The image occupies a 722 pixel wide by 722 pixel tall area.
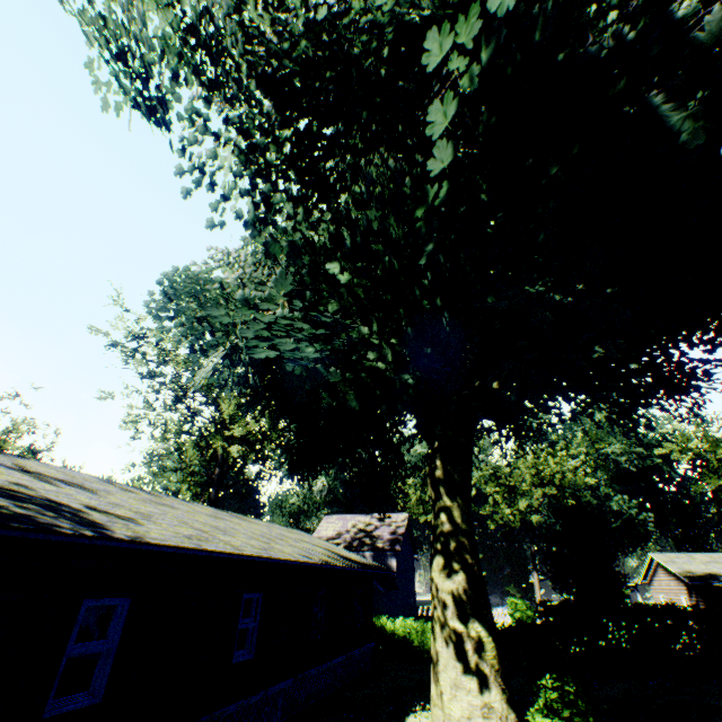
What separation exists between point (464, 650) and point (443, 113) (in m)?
12.0

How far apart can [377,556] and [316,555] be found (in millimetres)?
28791

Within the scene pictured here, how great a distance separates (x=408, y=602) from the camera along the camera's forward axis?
41219 millimetres

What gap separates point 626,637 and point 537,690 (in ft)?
55.1

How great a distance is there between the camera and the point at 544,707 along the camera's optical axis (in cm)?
751

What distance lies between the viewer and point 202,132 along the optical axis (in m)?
9.35

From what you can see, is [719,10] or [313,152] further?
[313,152]

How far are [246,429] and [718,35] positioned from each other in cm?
2692

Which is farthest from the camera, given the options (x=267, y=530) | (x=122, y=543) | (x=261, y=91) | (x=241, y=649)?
(x=267, y=530)

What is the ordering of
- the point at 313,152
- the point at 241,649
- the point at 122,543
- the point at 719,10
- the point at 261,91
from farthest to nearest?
the point at 241,649
the point at 313,152
the point at 261,91
the point at 122,543
the point at 719,10

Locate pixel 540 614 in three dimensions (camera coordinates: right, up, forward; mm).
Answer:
(11051, -15555, 22172)

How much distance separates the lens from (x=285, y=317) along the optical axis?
10.8 m

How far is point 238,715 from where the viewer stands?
9.87 m

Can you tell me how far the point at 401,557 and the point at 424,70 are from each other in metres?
44.2

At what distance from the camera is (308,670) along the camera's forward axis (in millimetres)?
13336

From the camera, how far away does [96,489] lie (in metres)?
9.73

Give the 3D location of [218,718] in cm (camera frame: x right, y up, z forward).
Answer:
(-353, -884, 894)

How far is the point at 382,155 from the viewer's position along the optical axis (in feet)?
36.2

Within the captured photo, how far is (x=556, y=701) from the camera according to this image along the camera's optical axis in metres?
8.26

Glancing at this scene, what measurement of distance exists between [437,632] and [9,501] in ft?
34.4

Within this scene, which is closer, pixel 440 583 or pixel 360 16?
pixel 360 16

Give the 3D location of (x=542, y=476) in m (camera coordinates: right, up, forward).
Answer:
(24.08, -15.38, 48.00)

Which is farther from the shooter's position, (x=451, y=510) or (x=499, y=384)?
(x=451, y=510)
